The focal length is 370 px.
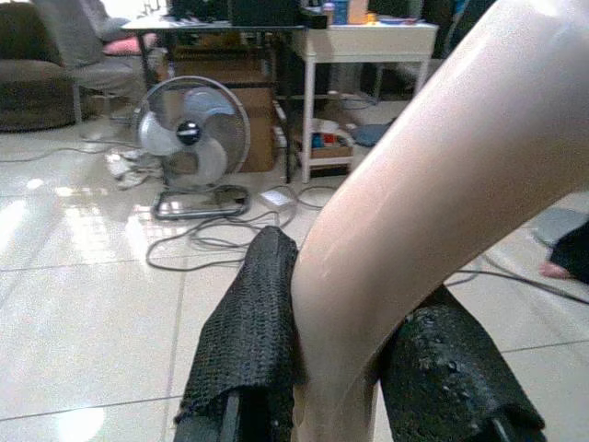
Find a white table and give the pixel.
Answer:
(368, 42)

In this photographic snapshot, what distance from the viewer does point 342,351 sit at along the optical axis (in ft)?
0.212

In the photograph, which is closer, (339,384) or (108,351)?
(339,384)

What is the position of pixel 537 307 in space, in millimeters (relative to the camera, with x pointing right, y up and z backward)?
(715, -268, -1087)

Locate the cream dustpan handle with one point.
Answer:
[433, 175]

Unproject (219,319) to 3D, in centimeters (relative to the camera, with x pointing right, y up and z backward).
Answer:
(-1.2, -1.7, -6.0)

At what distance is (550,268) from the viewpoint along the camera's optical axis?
1194 millimetres

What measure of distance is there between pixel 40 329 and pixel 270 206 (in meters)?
0.857

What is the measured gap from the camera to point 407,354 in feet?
0.197

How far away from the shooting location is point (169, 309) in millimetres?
1058

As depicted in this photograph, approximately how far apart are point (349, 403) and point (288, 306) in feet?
0.086

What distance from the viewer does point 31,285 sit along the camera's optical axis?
1118 millimetres

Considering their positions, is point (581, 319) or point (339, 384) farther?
point (581, 319)

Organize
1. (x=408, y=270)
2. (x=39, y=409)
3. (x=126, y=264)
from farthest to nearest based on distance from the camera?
1. (x=126, y=264)
2. (x=39, y=409)
3. (x=408, y=270)

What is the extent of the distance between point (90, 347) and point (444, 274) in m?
1.095

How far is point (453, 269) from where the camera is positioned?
62 millimetres

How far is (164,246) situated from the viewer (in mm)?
1290

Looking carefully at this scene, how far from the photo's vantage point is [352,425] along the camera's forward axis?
78 mm
